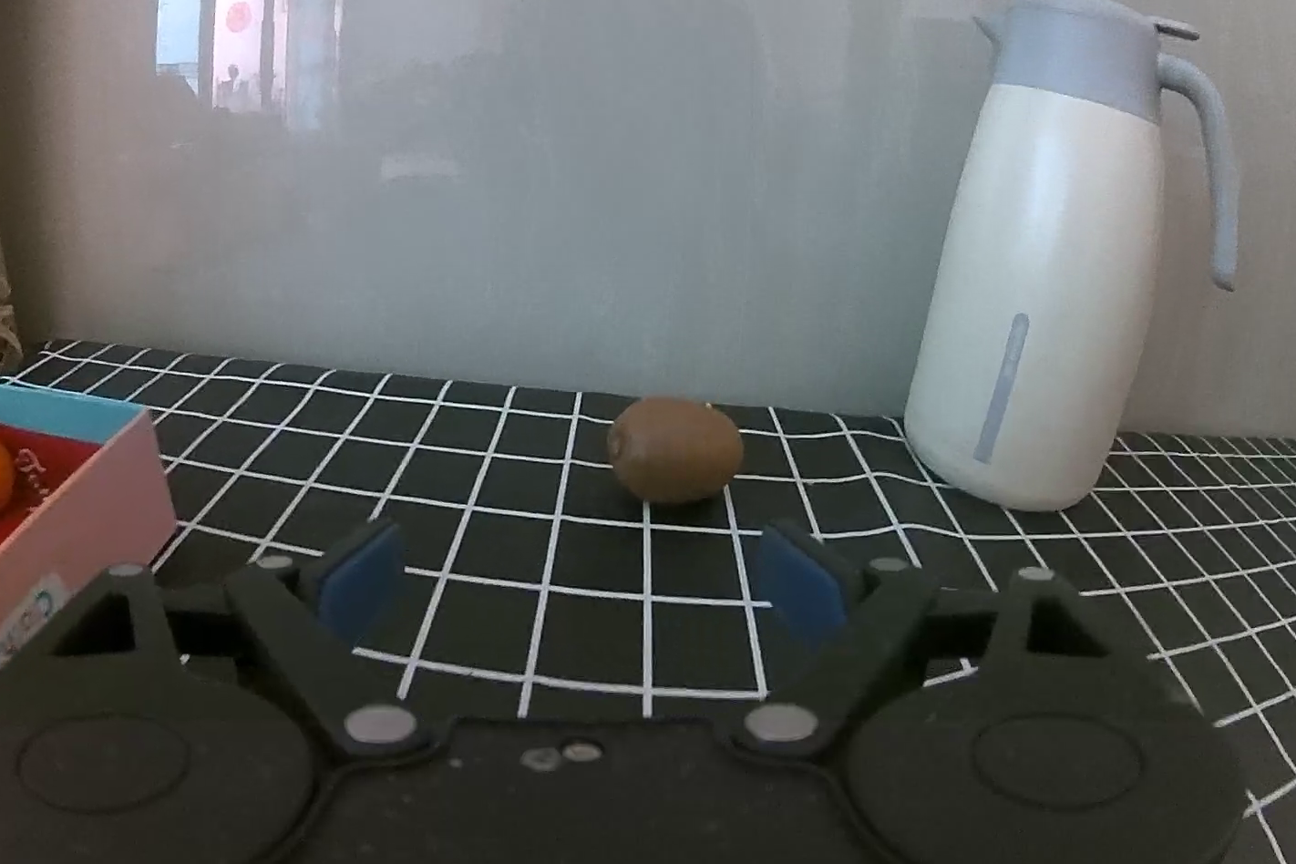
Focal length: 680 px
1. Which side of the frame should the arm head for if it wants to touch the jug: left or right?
Right.
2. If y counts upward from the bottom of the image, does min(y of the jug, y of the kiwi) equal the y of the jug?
No.
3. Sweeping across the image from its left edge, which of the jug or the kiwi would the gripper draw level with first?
The kiwi.
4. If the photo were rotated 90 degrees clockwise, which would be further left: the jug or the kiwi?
The kiwi.
